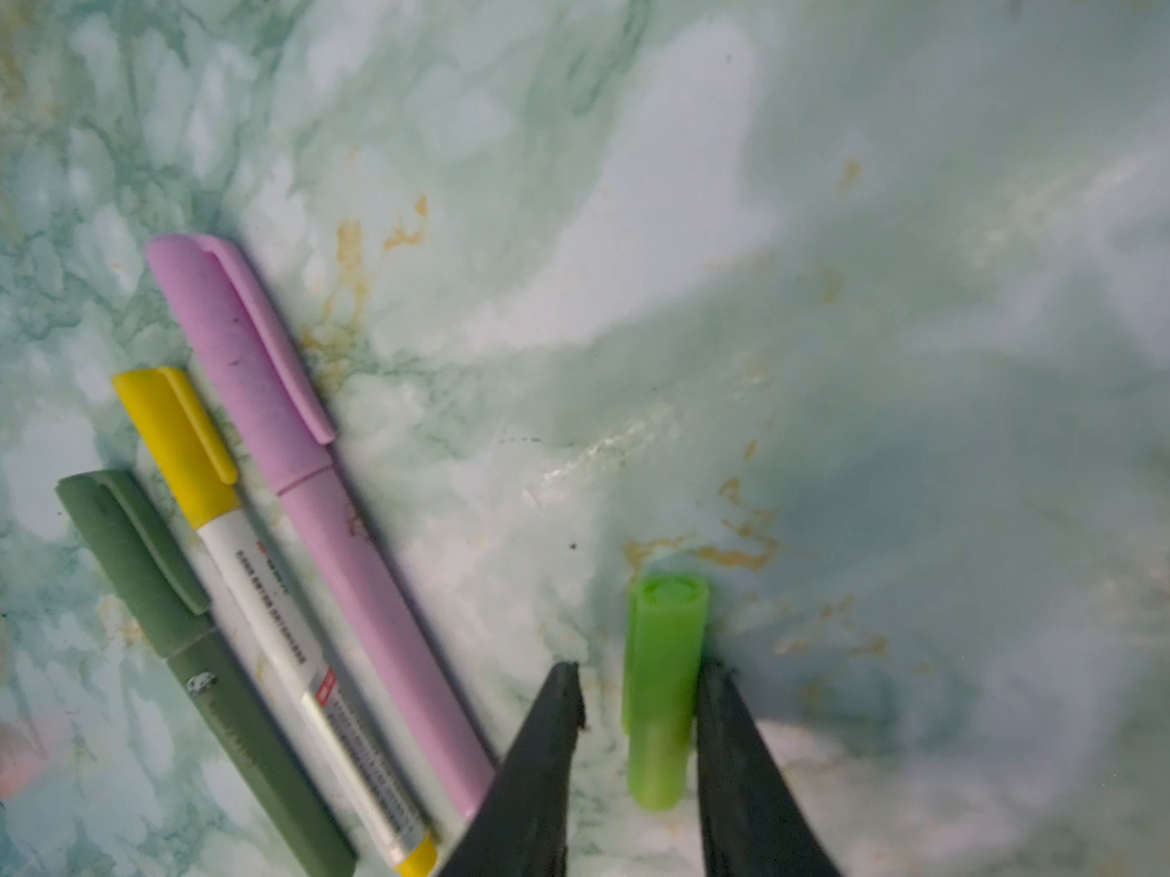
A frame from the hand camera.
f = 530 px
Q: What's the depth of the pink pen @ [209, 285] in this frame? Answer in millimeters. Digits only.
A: 112
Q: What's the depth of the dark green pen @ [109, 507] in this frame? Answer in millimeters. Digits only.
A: 152
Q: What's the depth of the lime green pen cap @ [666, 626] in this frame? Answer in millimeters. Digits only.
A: 86
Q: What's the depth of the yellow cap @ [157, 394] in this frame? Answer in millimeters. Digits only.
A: 131
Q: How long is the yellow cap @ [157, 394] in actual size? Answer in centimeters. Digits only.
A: 3.9
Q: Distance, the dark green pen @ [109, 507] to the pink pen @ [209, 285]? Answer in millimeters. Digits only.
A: 91
